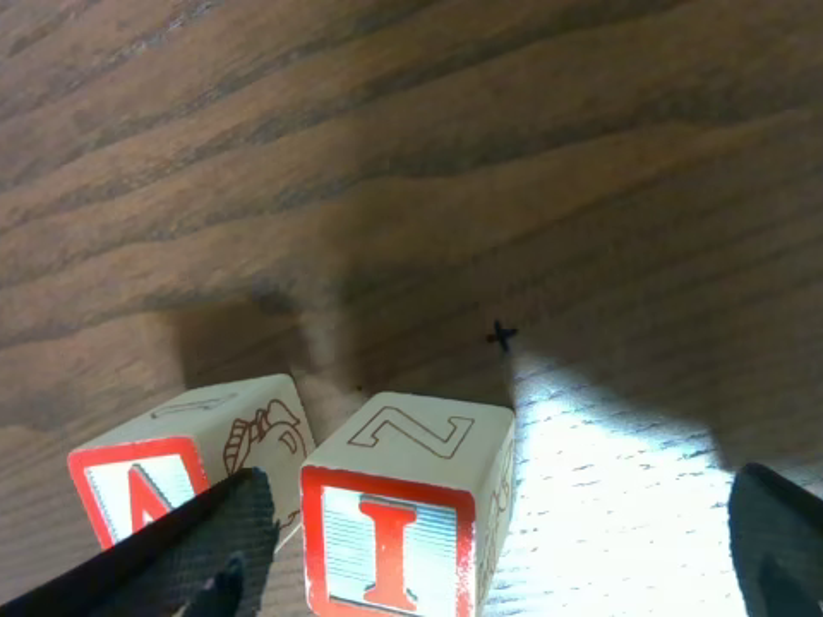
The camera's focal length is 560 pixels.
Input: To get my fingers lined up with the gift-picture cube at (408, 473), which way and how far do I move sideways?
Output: Left: 0.5in
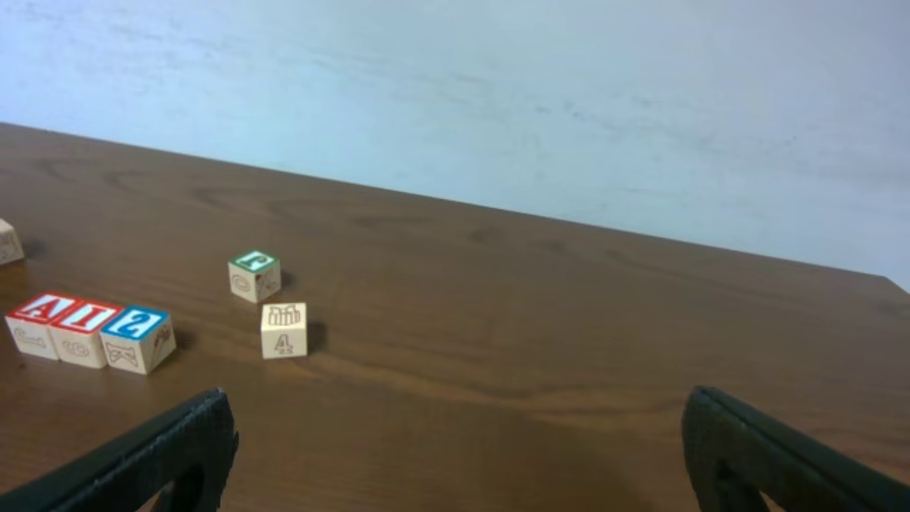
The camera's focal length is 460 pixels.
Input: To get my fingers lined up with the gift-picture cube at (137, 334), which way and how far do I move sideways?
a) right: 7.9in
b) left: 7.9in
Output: b
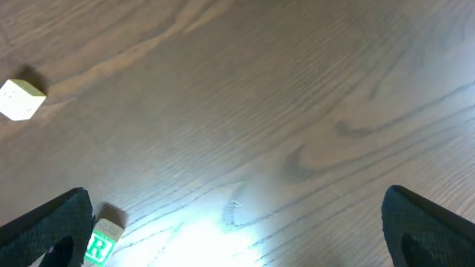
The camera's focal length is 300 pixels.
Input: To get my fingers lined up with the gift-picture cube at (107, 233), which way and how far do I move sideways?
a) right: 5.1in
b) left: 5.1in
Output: b
